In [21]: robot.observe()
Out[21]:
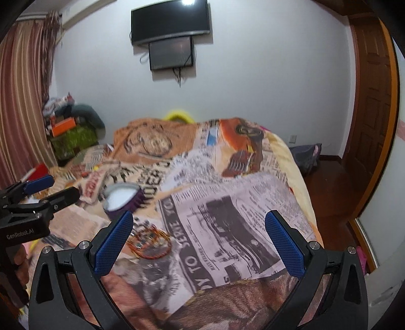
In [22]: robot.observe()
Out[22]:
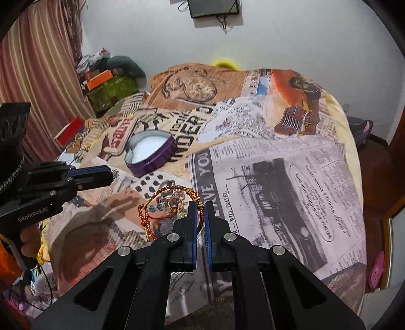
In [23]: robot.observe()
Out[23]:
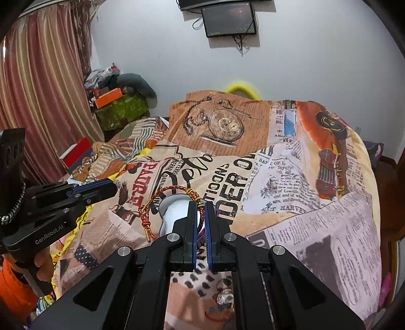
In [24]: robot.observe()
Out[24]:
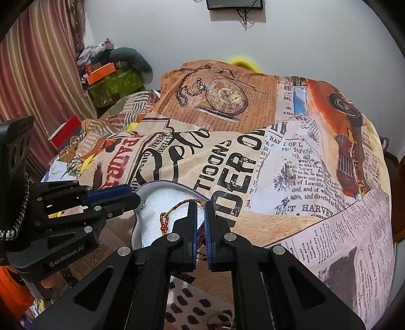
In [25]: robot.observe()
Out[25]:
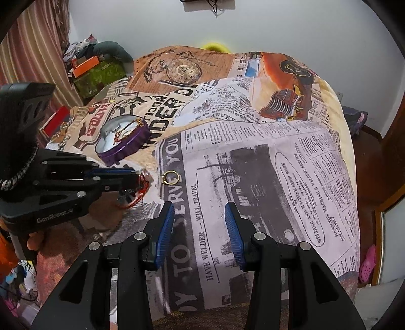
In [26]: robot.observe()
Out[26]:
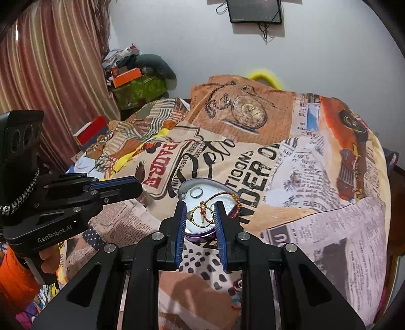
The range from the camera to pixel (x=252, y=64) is 1.0 m.
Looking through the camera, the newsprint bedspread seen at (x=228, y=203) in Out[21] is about 0.3 m away.
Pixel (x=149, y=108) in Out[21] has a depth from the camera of 1.5 m.
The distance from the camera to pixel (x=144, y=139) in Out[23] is 0.9 m.
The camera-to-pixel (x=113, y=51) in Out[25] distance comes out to 1.1 m.
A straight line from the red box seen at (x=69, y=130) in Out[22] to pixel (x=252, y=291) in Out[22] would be 1.4 m long.
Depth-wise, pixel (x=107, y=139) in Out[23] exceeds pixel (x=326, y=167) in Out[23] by 1.3 m.
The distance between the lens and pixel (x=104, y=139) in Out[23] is 1.6 m.
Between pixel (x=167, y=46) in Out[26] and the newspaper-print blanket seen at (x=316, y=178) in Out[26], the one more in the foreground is the newspaper-print blanket seen at (x=316, y=178) in Out[26].
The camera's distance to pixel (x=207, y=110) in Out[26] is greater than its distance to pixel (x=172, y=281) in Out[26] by 0.4 m.
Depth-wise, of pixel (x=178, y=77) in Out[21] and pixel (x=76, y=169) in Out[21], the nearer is pixel (x=76, y=169) in Out[21].
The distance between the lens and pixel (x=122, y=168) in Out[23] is 0.4 m.
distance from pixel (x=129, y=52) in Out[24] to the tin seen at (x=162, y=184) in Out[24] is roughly 1.5 m
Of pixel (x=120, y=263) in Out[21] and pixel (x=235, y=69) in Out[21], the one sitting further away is pixel (x=235, y=69) in Out[21].
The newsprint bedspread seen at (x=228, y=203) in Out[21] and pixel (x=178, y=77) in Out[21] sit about 1.4 m from each other.
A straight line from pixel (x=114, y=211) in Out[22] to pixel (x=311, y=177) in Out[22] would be 0.3 m long.
